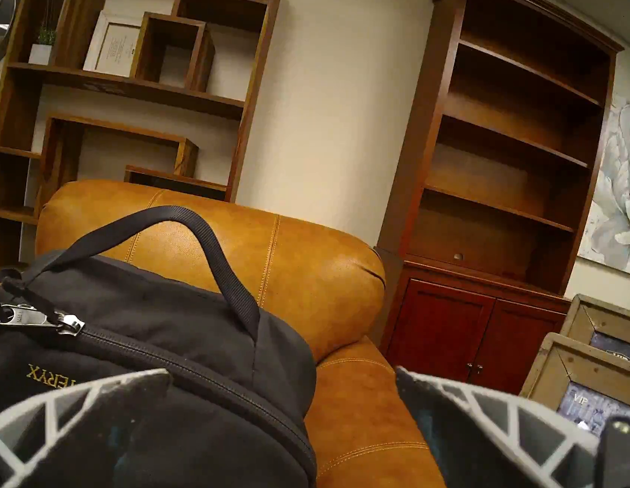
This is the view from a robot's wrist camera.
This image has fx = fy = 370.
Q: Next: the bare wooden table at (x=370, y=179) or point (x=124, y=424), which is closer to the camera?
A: Not found
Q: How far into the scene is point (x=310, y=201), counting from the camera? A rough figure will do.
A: 1843 millimeters
